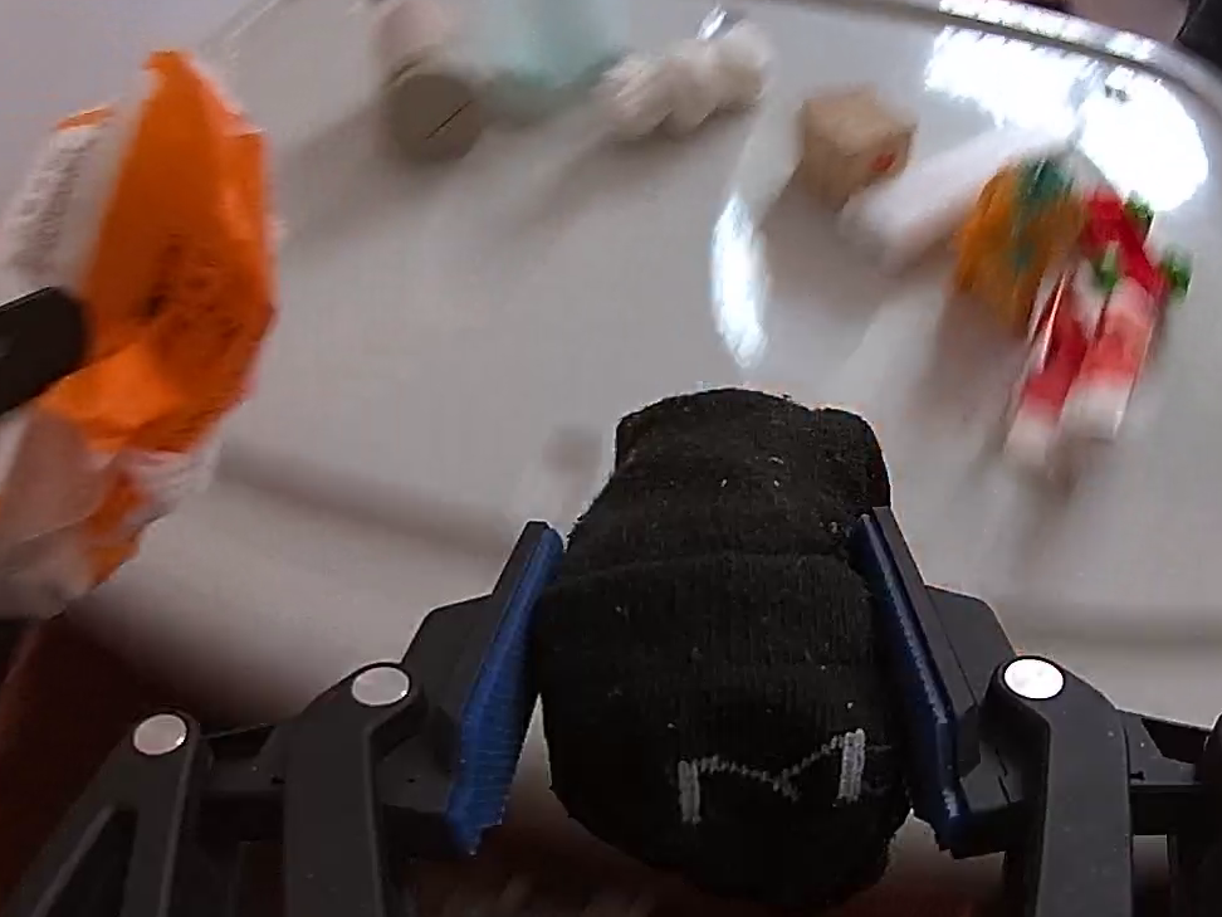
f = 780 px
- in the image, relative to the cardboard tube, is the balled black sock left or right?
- right
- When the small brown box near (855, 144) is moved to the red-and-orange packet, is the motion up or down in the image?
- down
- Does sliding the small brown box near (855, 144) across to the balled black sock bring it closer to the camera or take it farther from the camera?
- closer
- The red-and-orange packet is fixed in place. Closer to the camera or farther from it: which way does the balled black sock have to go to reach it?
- farther
